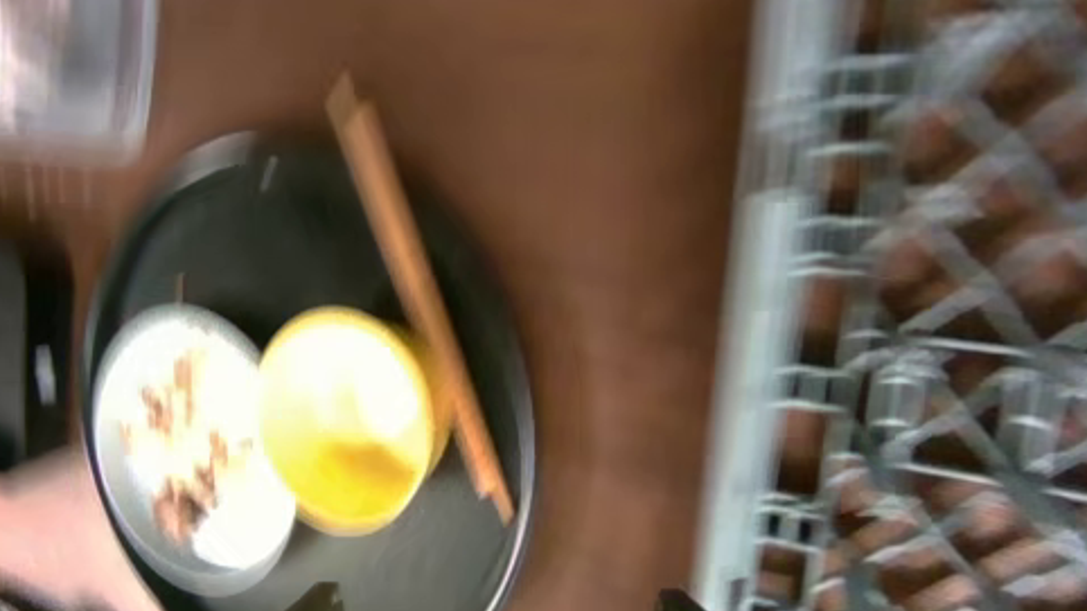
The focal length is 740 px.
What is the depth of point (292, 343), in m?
0.432
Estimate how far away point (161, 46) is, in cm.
49.6
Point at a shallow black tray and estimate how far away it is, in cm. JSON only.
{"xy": [255, 228], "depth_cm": 47.4}
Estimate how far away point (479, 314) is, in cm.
41.3
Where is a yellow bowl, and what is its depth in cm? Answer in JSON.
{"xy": [355, 413], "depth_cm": 45.4}
